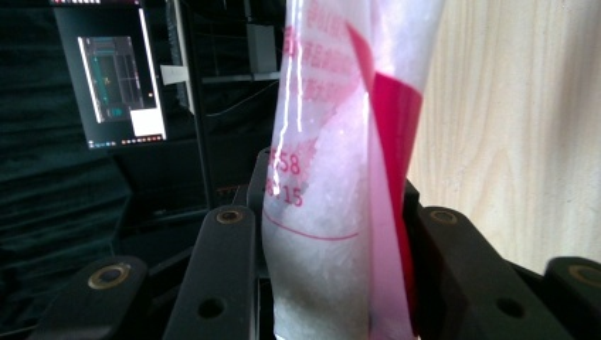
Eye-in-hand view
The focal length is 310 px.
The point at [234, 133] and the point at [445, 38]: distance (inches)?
Approx. 72 in
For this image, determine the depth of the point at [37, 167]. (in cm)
Approx. 198 cm
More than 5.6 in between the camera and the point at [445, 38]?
Yep
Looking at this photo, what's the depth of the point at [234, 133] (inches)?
Approx. 77 in
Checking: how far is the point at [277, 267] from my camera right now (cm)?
Approx. 7 cm
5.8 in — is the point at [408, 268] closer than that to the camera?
Yep
